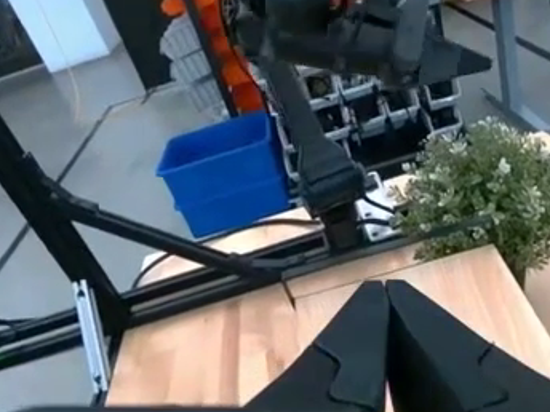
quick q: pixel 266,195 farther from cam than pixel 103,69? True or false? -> False.
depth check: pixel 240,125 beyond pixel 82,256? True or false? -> True.
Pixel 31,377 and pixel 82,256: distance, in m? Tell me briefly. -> From pixel 31,377 to pixel 82,256 it is 1.71 metres.
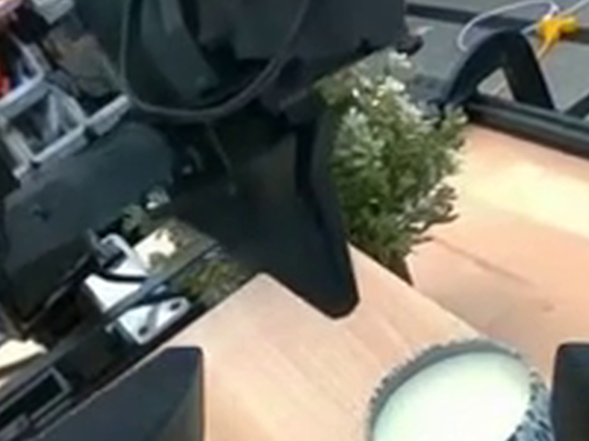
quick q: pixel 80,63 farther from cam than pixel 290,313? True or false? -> True.
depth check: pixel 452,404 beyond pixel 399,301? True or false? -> False.
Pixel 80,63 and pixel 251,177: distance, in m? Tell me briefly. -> From pixel 80,63 to pixel 251,177 it is 2.06 metres.
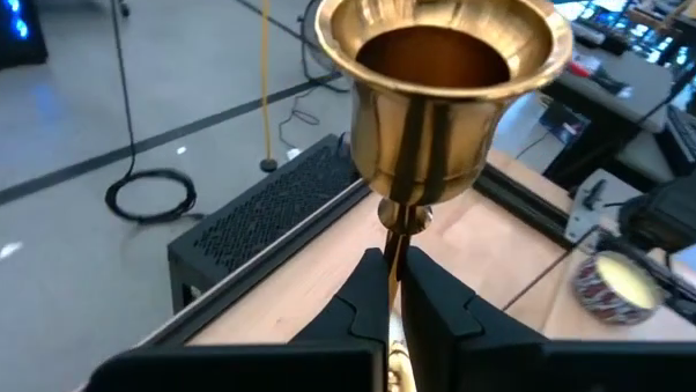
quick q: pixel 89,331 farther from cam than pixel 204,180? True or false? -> False.
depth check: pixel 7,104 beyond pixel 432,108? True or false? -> True.
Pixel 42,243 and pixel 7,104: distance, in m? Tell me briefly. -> From pixel 42,243 to pixel 7,104 it is 0.84 metres.
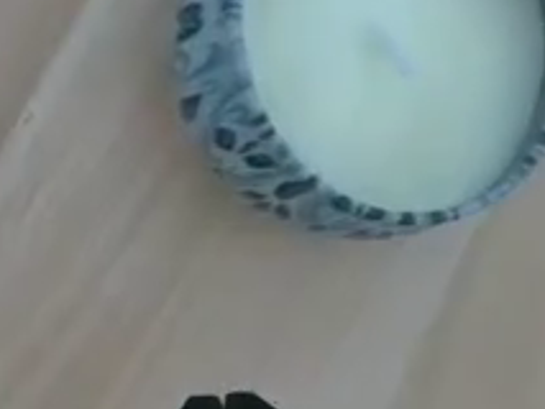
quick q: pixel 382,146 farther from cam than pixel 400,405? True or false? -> False.
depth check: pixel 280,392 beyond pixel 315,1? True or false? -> True.
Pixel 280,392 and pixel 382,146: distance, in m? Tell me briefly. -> From pixel 280,392 to pixel 382,146 it is 0.05 metres.
